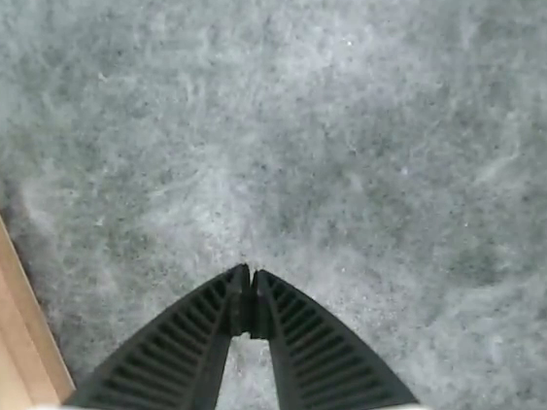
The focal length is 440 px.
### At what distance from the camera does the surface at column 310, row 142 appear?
13.3 centimeters

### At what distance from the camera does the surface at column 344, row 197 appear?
13.5 centimeters

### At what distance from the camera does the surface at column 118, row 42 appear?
13.4 centimeters

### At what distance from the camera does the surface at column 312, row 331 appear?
10.0 centimeters

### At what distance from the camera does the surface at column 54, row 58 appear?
13.6 centimeters

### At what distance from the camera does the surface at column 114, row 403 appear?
7.9 centimeters

